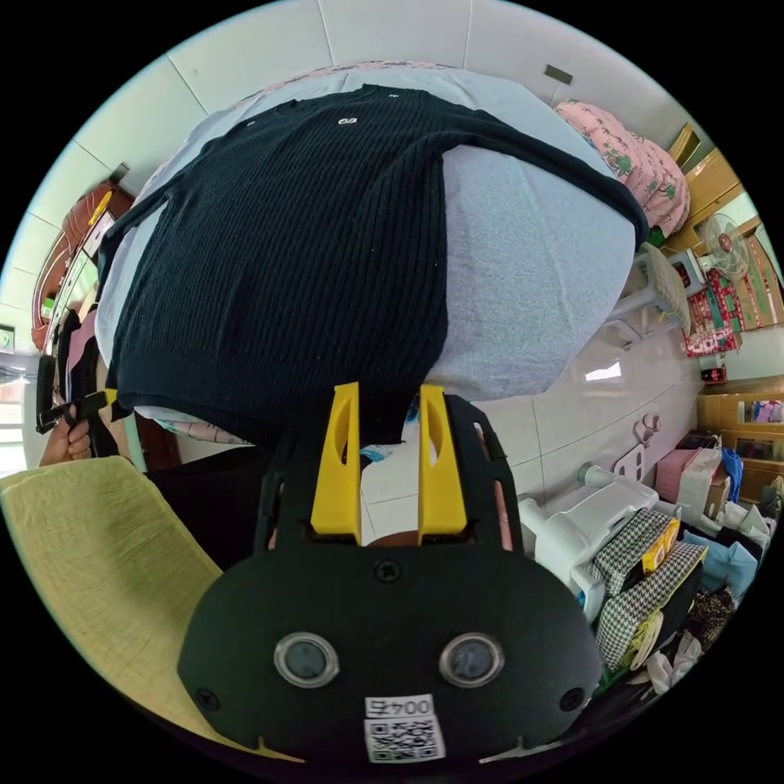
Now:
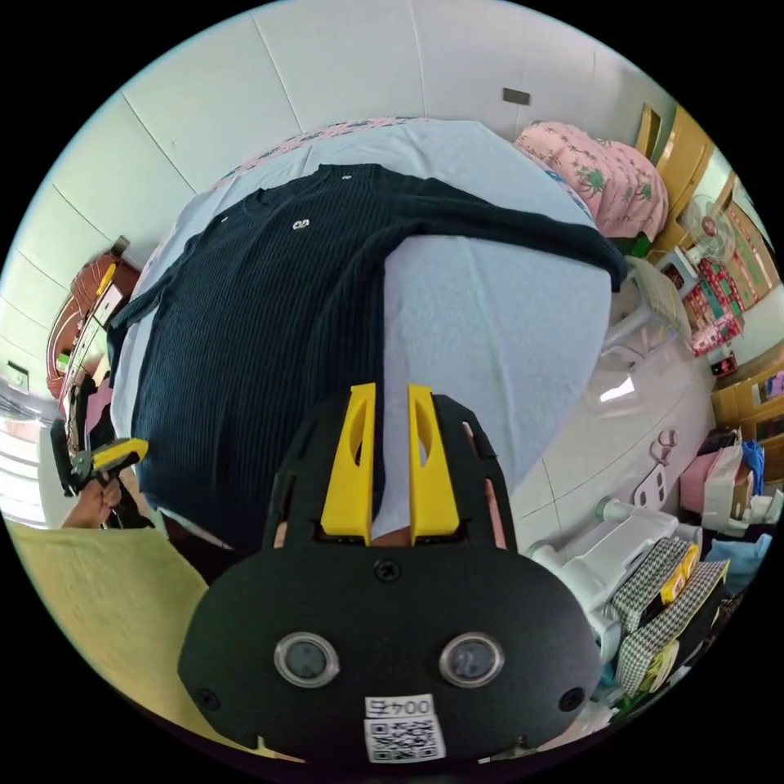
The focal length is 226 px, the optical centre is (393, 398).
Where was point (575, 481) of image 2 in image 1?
[562, 441]
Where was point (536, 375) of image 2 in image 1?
[582, 274]
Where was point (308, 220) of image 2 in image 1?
[355, 119]
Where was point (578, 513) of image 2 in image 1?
[562, 473]
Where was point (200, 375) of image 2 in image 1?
[215, 241]
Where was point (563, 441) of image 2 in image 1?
[556, 399]
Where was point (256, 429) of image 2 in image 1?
[285, 279]
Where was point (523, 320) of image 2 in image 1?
[568, 230]
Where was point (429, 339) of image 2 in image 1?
[488, 218]
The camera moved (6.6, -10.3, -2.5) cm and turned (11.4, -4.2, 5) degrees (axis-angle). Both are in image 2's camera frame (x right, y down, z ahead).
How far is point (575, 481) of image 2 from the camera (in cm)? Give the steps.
In image 1: (562, 441)
Lens distortion: too large to triangulate
Estimated depth ≈ 96.5 cm
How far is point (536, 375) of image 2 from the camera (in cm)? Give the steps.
In image 1: (582, 274)
Lens distortion: too large to triangulate
Estimated depth ≈ 22.7 cm
